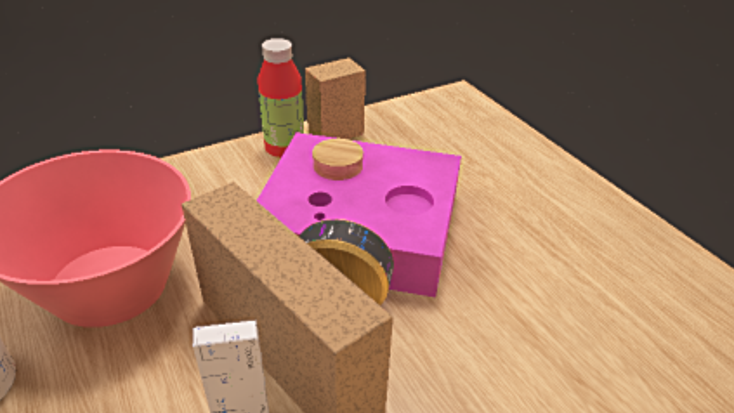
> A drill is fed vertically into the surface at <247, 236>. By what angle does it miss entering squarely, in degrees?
0°.
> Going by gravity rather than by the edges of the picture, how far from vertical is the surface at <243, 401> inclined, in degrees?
0°.
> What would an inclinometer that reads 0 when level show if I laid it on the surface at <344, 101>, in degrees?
90°.
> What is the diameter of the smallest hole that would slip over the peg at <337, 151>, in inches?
1.9in.
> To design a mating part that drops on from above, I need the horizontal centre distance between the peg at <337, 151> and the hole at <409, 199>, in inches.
3.4in.
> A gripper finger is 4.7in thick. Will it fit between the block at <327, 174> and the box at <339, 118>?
No.
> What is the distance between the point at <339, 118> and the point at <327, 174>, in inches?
5.8in.
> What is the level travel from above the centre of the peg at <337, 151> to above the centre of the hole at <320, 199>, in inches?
2.2in.
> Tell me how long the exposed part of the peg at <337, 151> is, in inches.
0.6in.
